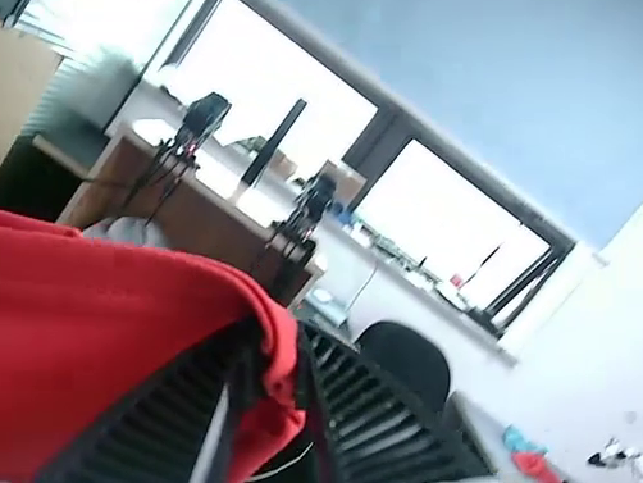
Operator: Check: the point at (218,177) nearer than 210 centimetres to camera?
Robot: Yes
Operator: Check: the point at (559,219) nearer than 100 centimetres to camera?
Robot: No
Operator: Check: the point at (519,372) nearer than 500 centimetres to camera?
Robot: Yes
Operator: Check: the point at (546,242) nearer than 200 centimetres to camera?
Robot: No
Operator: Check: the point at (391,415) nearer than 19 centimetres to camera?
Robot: Yes
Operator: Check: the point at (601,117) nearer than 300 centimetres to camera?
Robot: Yes
